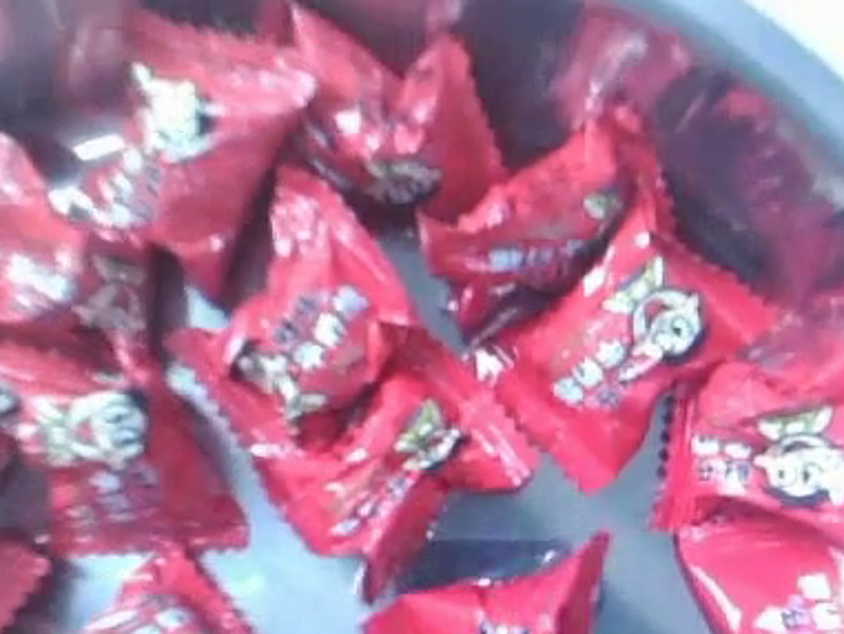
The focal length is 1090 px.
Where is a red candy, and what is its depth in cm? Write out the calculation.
Pixel: (585, 371)
Edges: (528, 433), (702, 262)
Apparent size = √((702 - 528)² + (433 - 262)²) = 244 px
Actual size ≈ 3.7 cm
Distance = focal length × actual size / apparent size = 1090 × 3.7 / 244 = 16.5 cm
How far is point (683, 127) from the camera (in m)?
0.15
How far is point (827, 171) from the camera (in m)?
0.14
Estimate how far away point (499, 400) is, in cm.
17.0
